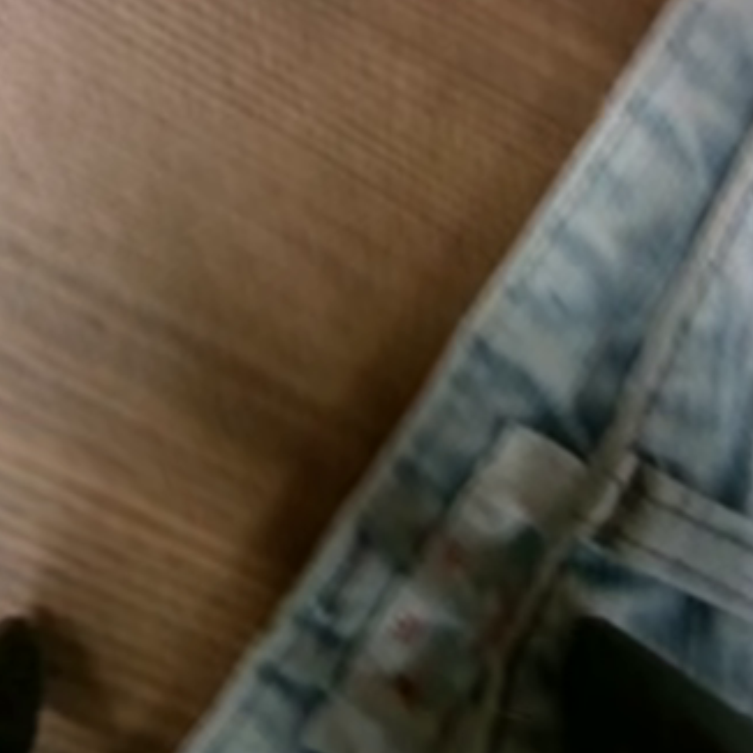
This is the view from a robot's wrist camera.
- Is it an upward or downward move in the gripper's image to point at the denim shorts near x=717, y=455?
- up
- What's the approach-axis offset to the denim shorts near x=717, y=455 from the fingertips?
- about 0.6 inches
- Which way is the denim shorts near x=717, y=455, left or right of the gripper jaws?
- right
